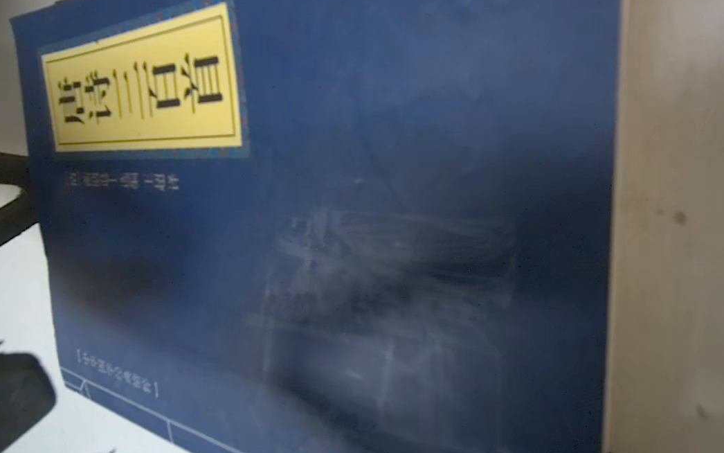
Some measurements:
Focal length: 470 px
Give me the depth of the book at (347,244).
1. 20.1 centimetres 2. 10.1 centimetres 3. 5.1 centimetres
2.
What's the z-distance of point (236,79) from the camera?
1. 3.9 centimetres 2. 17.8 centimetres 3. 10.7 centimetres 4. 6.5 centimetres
3.
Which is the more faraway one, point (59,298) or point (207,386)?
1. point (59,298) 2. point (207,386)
1.
